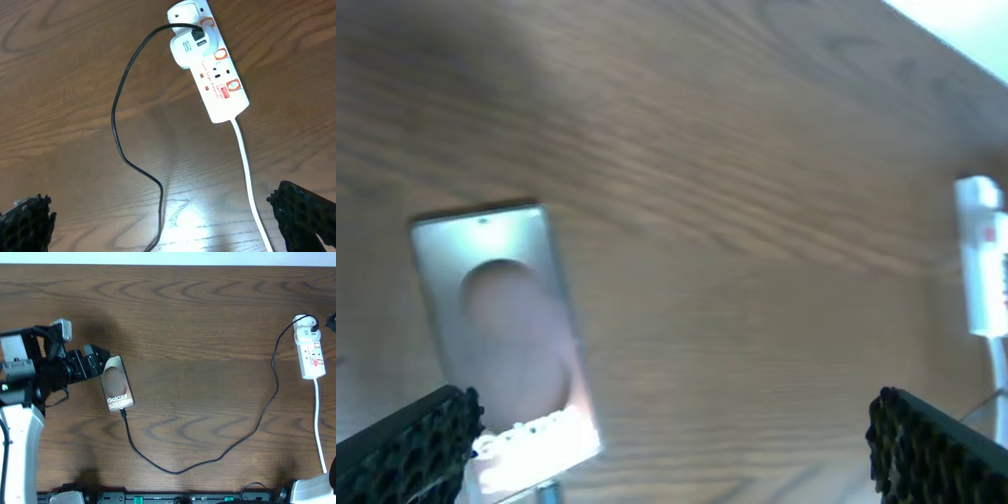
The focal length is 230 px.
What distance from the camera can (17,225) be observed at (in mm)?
75

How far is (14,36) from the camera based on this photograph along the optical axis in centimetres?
46.0

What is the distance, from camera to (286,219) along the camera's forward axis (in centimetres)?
8.2

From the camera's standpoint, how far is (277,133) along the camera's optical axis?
0.38 metres

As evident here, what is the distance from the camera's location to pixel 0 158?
0.48 meters

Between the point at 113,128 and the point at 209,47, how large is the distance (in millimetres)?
211

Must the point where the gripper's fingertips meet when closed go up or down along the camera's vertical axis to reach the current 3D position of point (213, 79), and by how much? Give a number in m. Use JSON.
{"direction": "up", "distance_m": 0.109}

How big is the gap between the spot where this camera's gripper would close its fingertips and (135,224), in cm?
37.9

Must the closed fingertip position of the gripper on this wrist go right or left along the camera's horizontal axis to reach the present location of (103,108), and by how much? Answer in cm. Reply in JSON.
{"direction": "left", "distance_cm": 11.8}

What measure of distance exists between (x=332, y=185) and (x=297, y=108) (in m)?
0.13

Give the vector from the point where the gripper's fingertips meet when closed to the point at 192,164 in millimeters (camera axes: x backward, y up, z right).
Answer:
(-315, -35, 50)

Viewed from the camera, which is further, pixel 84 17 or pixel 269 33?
pixel 84 17

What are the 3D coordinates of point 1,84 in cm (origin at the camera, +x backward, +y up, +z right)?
(-47.2, 9.0, -36.6)

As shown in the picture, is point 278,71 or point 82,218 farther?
point 82,218

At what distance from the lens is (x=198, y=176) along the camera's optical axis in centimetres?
40.9

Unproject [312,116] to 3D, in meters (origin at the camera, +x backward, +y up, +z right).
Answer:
(-0.373, 0.016, 0.228)

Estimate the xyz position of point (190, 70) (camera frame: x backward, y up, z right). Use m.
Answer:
(-0.401, 0.098, 0.039)

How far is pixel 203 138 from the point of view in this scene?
404mm

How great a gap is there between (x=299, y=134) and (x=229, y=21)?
21.8 cm

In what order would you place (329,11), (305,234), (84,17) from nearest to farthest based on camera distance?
(305,234), (329,11), (84,17)

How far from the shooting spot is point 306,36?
0.37 m

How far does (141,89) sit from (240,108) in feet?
0.58

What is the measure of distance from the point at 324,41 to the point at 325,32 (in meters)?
0.01

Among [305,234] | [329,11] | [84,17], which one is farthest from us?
[84,17]

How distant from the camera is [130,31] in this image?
1.365ft

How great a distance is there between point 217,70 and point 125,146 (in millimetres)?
214

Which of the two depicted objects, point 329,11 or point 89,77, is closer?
point 329,11
